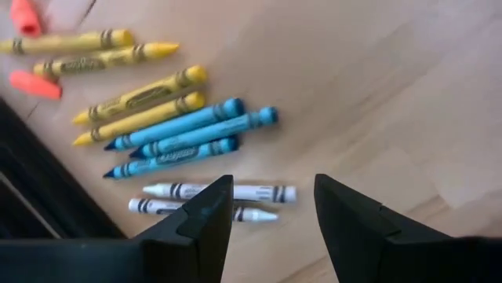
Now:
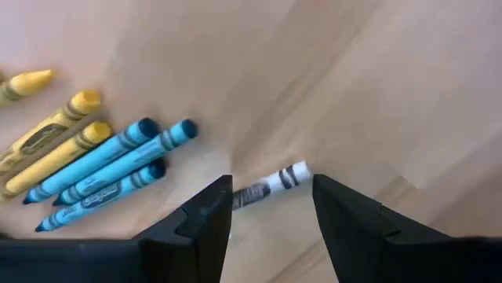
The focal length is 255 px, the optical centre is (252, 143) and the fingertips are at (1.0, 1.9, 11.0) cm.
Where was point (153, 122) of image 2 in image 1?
[242, 102]
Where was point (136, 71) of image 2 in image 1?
[244, 59]
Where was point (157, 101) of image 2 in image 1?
[252, 87]
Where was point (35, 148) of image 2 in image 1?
[138, 104]
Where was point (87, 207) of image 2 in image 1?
[160, 163]
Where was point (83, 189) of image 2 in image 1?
[164, 147]
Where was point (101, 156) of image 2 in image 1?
[191, 121]
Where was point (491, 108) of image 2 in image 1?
out of view
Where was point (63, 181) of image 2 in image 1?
[149, 136]
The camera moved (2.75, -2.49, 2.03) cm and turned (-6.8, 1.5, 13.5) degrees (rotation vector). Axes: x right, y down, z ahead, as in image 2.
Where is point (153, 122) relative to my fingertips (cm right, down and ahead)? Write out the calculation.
In image 1: (242, 102)
Lens distortion: small
Corrected for the turn = (242, 102) rotated by (6.8, -1.5, -13.5) degrees = (222, 75)
Shift in x = 222 - 153 = 69 px
Pixels from centre = 222 - 252 = -30 px
Depth = (focal length * move right - pixels from centre * move ahead) / shift = (255 * 2.75 - (-30) * 2.03) / 69 = (701.25 - (-60.9)) / 69 = 762.15 / 69 = 11.0 cm
Right of the camera = (x - centre x) * depth / focal length = (153 - 252) * 11.0 / 255 = -4.3 cm
Down from the camera = (y - centre y) * depth / focal length = (122 - 143) * 11.0 / 255 = -0.9 cm
From the fingertips = (right, down, depth) - fingertips = (-4.3, -0.9, 11.0) - (1.0, 1.9, 11.0) = (-5.3, -2.8, 0.0) cm
Between the fingers? no
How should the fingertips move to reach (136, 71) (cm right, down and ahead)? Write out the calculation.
In image 1: (244, 59)
Lens distortion: small
Corrected for the turn = (244, 59) rotated by (6.8, -1.5, -13.5) degrees = (213, 29)
Shift in x = 213 - 136 = 77 px
Pixels from centre = 213 - 252 = -39 px
Depth = (focal length * move right - pixels from centre * move ahead) / shift = (255 * 2.75 - (-39) * 2.03) / 77 = (701.25 - (-79.17)) / 77 = 780.42 / 77 = 10.1 cm
Right of the camera = (x - centre x) * depth / focal length = (136 - 252) * 10.1 / 255 = -4.6 cm
Down from the camera = (y - centre y) * depth / focal length = (71 - 143) * 10.1 / 255 = -2.9 cm
From the fingertips = (right, down, depth) - fingertips = (-4.6, -2.9, 10.1) - (1.0, 1.9, 11.0) = (-5.6, -4.8, -0.9) cm
Between the fingers? no
